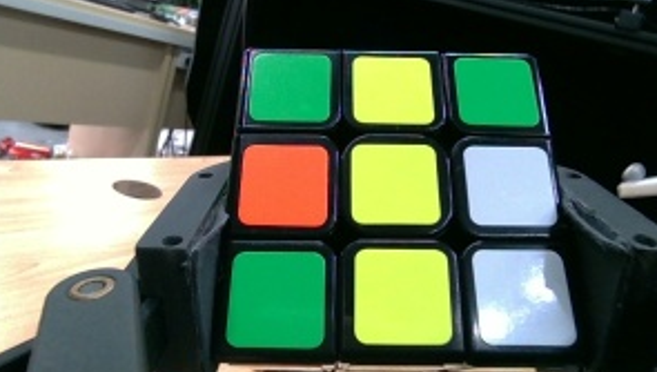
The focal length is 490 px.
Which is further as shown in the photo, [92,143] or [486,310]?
[92,143]

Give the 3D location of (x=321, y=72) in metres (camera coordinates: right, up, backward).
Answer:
(-0.001, 0.025, -0.109)

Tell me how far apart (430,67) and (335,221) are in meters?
0.043

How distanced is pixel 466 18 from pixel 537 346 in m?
1.236

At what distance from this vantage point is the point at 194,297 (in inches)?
2.97

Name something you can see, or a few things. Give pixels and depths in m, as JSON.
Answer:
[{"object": "cube", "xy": [395, 199], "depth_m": 0.092}]

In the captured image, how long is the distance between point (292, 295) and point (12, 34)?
5.578 ft

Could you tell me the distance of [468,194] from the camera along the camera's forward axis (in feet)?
0.303

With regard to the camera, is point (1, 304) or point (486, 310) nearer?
point (486, 310)

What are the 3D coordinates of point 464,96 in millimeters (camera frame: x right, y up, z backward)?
(29, 19, -104)

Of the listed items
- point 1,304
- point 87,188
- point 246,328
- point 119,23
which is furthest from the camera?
point 119,23

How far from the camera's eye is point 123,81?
5.823 ft

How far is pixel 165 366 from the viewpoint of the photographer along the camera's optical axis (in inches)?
3.14

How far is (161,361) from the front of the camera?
0.079 metres

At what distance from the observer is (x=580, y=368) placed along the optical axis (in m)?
0.083

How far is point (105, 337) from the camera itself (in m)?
0.061

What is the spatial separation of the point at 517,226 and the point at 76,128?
2.127 m

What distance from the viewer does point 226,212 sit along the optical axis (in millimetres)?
92
